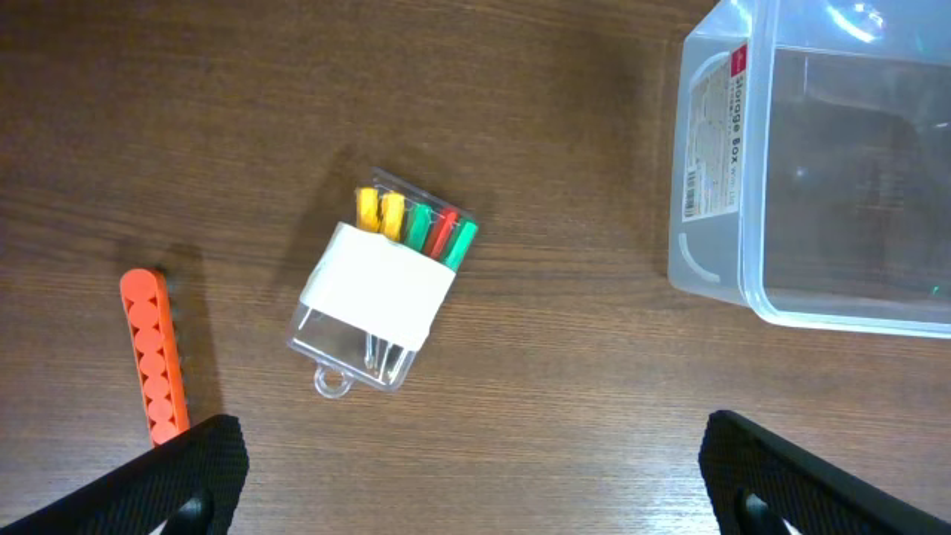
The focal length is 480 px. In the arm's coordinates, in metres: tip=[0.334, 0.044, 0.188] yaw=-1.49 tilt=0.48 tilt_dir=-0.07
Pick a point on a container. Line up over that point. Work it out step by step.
Container: pixel (810, 199)
Going straight down, the gripper lands at: (449, 329)
Offset right in the image ≈ 0.236 m
Offset up in the image ≈ 0.085 m
Image right, in the arm's axes = (cos(yaw), sin(yaw)) = (cos(-1.49), sin(-1.49)) = (0.081, -0.997)
Image up, in the arm's axes = (-sin(yaw), cos(yaw)) = (0.997, 0.081)
Move = offset right × image right + offset up × image up = 0.236 × (0.081, -0.997) + 0.085 × (0.997, 0.081) = (0.104, -0.228) m
Goal = tip + move = (0.334, 0.044) + (0.104, -0.228) = (0.438, -0.184) m
Length of the move = √(0.104² + (-0.228)²) = 0.251 m
Lined up to begin with (within 0.02 m)? 0.251 ≥ 0.02, so no
